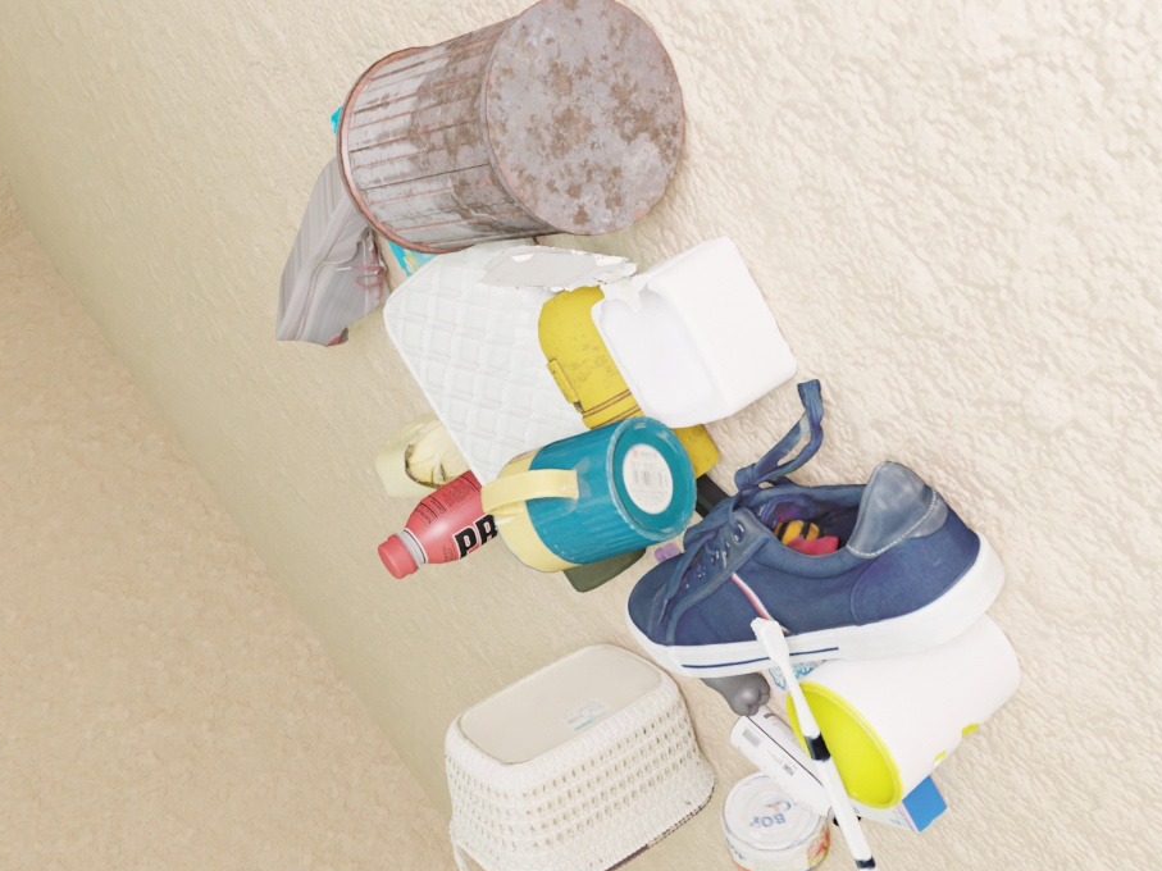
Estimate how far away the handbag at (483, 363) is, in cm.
88.0
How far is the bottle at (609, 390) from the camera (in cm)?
78.9
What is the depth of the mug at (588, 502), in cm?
73.0
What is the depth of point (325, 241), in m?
1.06
